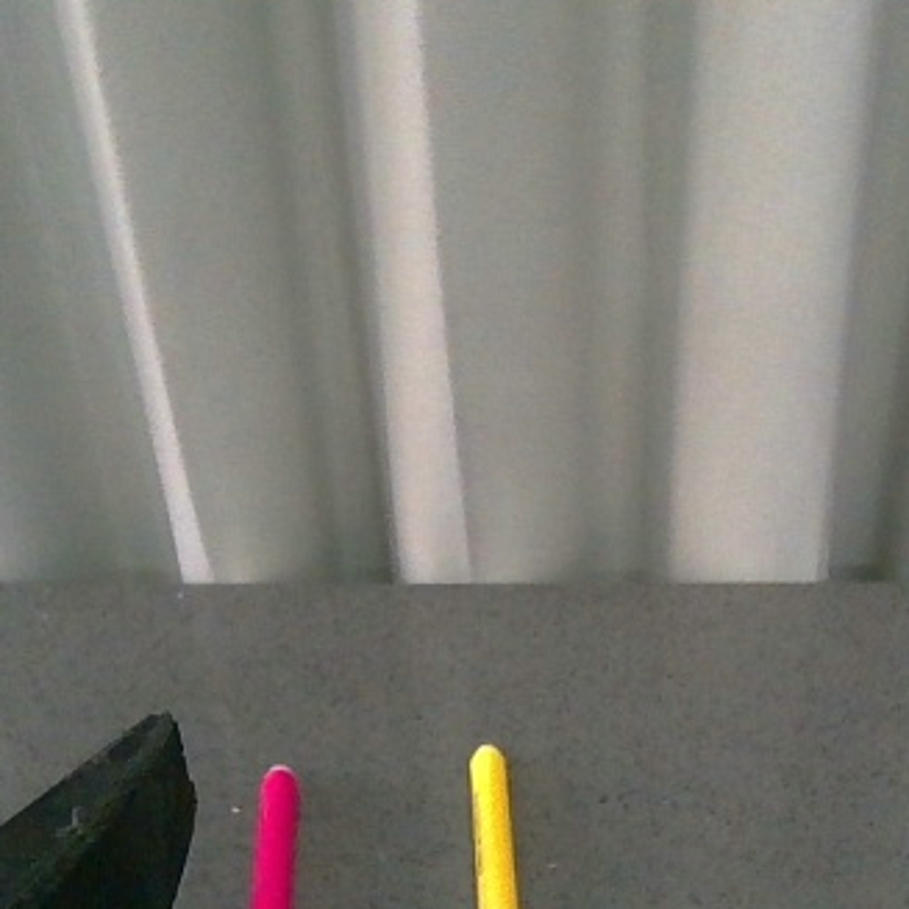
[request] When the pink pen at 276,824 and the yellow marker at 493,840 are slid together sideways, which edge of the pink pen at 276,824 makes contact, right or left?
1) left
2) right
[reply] 2
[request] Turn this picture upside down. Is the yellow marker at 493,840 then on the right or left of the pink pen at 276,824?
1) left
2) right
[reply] 1
